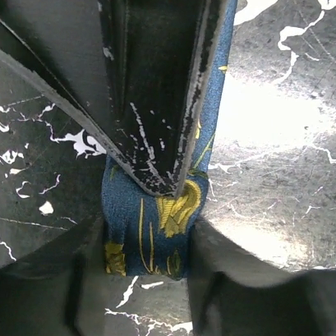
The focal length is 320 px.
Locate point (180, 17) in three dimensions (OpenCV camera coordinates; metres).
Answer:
(0.003, -0.032, 0.067)

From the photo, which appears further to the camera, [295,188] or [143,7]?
[295,188]

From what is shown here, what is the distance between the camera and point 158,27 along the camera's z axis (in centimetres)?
7.0

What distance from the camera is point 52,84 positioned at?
0.284ft

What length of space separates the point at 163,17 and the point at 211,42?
0.043ft

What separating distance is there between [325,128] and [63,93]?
12.2 centimetres

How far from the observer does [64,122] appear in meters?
0.146

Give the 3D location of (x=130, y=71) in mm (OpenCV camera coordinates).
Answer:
(-9, -24, 79)

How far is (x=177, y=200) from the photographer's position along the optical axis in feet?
0.381

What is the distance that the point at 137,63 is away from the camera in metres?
0.077

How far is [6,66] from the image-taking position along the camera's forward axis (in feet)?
0.462

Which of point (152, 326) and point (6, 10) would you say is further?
point (152, 326)

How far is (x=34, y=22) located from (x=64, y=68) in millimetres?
12

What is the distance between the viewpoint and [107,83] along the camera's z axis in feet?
0.275

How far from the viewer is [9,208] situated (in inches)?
5.96

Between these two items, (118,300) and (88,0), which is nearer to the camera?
(88,0)
